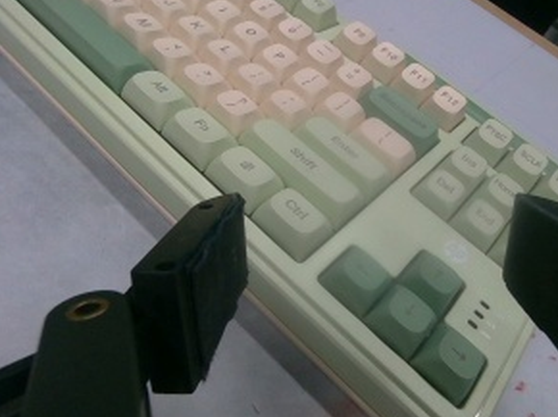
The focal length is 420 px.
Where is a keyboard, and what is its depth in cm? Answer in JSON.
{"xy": [243, 93], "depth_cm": 17.0}
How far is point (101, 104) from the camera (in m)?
0.151
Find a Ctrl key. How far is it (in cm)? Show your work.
Position in the image: (289, 218)
Opposite edges: (270, 199), (317, 247)
Apparent size = √((317 - 270)² + (247 - 199)²) = 67 px
Physical size ≈ 2.2 cm
Distance = focal length × physical size / apparent size = 420 × 2.2 / 67 = 13.8 cm
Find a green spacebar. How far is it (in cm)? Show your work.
Position in the image: (104, 50)
Opposite edges: (59, 40), (89, 7)
Apparent size = √((89 - 59)² + (40 - 7)²) = 45 px
Physical size ≈ 1.8 cm
Distance = focal length × physical size / apparent size = 420 × 1.8 / 45 = 16.8 cm
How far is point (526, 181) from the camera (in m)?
0.185
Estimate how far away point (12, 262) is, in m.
0.127
